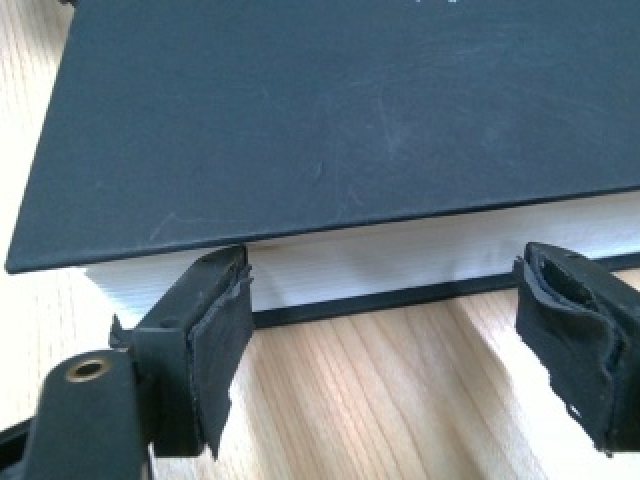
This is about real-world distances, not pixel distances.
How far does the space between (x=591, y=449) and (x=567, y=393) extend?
4.0 cm

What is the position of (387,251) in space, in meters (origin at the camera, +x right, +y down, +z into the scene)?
(0.018, 0.003, 0.116)

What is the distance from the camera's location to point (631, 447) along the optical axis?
0.215ft

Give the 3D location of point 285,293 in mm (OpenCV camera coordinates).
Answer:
(-8, 12, 101)

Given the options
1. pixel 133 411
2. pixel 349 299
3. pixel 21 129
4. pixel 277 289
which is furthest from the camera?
pixel 21 129

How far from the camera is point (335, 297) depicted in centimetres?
12.4

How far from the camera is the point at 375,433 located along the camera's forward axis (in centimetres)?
10.3

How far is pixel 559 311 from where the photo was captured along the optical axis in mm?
74

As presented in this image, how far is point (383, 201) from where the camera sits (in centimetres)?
8.7

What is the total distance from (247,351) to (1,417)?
0.061 metres

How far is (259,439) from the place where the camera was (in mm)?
105

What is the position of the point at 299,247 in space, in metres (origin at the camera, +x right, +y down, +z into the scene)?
(-0.005, 0.002, 0.099)

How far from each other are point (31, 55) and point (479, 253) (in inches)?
7.39

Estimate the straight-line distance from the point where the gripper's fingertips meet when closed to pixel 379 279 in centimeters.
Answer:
1.1

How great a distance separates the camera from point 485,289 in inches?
4.14

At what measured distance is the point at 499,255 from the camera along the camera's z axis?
0.103 m

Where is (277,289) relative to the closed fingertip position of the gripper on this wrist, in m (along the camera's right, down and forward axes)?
(-0.026, 0.005, -0.011)

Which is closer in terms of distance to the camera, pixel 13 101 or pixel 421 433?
pixel 421 433

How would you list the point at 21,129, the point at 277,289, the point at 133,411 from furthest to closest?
the point at 21,129, the point at 277,289, the point at 133,411

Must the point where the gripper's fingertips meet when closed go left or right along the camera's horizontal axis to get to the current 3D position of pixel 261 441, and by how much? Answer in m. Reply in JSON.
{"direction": "left", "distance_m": 0.030}

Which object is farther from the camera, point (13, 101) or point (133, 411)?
point (13, 101)

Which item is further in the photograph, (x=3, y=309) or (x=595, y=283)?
(x=3, y=309)

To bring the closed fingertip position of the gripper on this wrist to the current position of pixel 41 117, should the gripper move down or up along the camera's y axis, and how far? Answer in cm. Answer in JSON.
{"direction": "up", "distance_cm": 5.1}

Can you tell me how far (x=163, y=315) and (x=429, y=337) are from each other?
0.236ft

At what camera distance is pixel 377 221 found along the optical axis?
0.299 ft

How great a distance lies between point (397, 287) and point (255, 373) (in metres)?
0.044

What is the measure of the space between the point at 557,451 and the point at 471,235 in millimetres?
56
